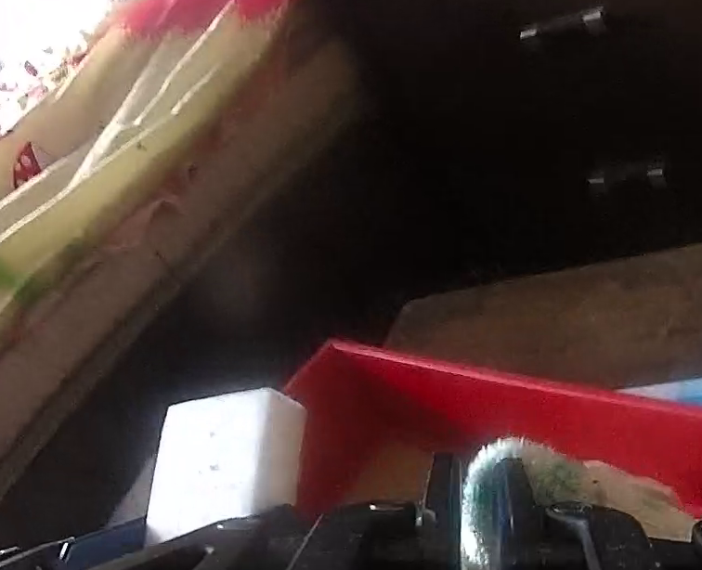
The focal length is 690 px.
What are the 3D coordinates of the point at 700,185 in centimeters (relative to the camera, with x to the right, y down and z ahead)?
(37.2, -11.1, 67.3)

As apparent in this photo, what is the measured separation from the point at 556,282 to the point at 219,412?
31.3 cm

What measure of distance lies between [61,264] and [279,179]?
27.8 cm

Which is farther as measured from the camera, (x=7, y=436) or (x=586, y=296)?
(x=7, y=436)

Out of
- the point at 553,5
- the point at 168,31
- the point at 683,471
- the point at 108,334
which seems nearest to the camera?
the point at 683,471

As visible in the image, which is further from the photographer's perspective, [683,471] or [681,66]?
[681,66]

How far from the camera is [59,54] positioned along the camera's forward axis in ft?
3.666

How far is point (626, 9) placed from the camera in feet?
1.952

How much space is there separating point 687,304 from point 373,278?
46.8 cm

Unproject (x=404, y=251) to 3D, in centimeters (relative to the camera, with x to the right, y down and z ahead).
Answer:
(6.6, -4.2, 86.5)

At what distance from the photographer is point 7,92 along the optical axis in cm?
120.0

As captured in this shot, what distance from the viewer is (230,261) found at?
0.679 meters

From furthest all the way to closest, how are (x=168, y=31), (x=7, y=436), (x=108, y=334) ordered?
1. (x=168, y=31)
2. (x=108, y=334)
3. (x=7, y=436)

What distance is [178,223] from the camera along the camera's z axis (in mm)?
631

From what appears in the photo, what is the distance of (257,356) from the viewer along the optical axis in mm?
690

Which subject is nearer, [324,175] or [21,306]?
[21,306]

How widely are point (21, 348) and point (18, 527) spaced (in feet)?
0.468

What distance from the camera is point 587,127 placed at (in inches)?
27.81

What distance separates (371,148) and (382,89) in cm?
7.5

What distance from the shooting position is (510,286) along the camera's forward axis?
0.505m

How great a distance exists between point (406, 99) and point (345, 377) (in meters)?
0.510

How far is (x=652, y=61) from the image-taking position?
613 millimetres

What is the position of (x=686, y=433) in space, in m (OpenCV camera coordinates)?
(0.122, 0.055, 0.229)
